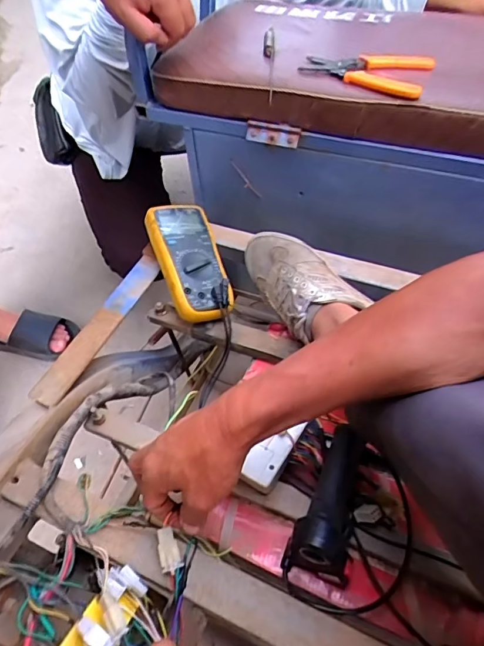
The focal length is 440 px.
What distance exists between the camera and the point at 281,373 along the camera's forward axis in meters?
0.339

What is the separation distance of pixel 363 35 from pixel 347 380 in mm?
602

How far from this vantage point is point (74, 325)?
108.5 cm

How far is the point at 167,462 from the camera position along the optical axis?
0.365 m

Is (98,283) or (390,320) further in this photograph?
(98,283)

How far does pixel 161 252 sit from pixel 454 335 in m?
0.401

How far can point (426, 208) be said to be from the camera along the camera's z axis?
1.898ft

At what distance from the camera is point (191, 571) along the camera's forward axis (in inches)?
15.72

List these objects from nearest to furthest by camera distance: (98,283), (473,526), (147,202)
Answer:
(473,526), (147,202), (98,283)

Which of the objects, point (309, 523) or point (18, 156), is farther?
point (18, 156)

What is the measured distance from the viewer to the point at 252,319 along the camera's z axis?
828mm

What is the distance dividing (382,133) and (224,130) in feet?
0.698

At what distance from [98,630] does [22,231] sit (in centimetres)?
114.8

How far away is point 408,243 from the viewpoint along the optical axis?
2.023 ft

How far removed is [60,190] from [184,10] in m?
0.914

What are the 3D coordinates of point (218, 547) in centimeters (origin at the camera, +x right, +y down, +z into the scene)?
(-2.3, 22.4, 44.3)

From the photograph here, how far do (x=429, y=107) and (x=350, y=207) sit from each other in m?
0.165

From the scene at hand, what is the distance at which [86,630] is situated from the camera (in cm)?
35.4

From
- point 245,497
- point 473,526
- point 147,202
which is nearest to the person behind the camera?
point 473,526

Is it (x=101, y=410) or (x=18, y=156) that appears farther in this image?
(x=18, y=156)

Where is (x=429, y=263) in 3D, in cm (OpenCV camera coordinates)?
(26.0, -8.3, 61.5)

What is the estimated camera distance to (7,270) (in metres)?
1.158

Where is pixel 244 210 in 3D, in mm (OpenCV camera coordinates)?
(4, -176, 692)
